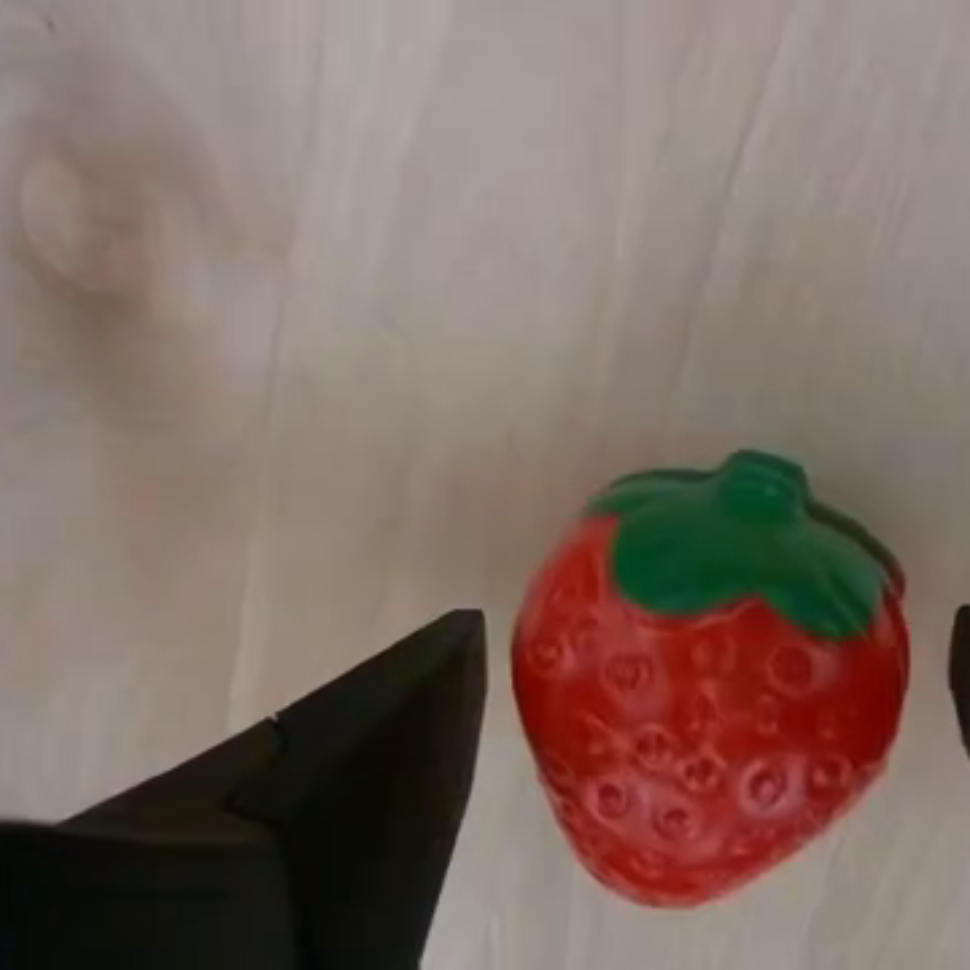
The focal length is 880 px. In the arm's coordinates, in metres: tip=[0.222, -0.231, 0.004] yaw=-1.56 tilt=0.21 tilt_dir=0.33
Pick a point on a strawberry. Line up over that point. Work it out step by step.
Strawberry: pixel (707, 634)
Going straight down, the gripper lands at: (697, 647)
Offset right in the image ≈ 0.001 m
Offset up in the image ≈ 0.011 m
Image right, in the arm's axes = (cos(yaw), sin(yaw)) = (cos(-1.56), sin(-1.56)) = (0.011, -1.000)
Image up, in the arm's axes = (-sin(yaw), cos(yaw)) = (1.000, 0.011)
Move = offset right × image right + offset up × image up = 0.001 × (0.011, -1.000) + 0.011 × (1.000, 0.011) = (0.011, -0.001) m
New position = tip + move = (0.222, -0.231) + (0.011, -0.001) = (0.233, -0.232) m
Length of the move = √(0.011² + (-0.001)²) = 0.011 m
Lined up before moving (within 0.02 m)? 0.011 < 0.02, so yes
